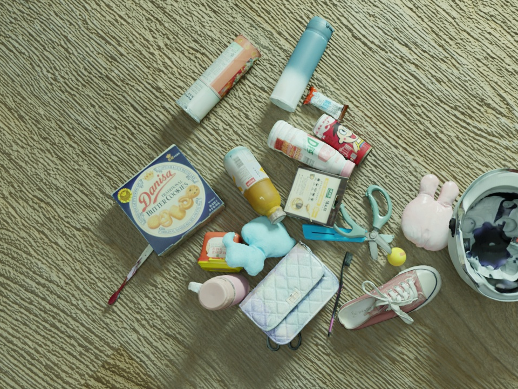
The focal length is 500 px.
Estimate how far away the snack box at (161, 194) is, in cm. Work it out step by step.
Edges: (135, 227), (200, 175)
Physical size ≈ 18.5 cm
Apparent size = √((200 - 135)² + (227 - 175)²) = 83 px
Distance = focal length × physical size / apparent size = 500 × 18.5 / 83 = 111.4 cm
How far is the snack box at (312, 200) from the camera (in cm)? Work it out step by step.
Edges: (291, 188), (341, 203)
Physical size ≈ 11.3 cm
Apparent size = √((341 - 291)² + (203 - 188)²) = 52 px
Distance = focal length × physical size / apparent size = 500 × 11.3 / 52 = 108.7 cm
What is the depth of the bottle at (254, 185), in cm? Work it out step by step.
Edges: (231, 150), (280, 222)
Physical size ≈ 19.0 cm
Apparent size = √((280 - 231)² + (222 - 150)²) = 87 px
Distance = focal length × physical size / apparent size = 500 × 19.0 / 87 = 109.2 cm
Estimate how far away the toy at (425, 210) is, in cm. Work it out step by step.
Edges: (435, 175), (419, 247)
Physical size ≈ 16.0 cm
Apparent size = √((435 - 419)² + (247 - 175)²) = 74 px
Distance = focal length × physical size / apparent size = 500 × 16.0 / 74 = 108.1 cm
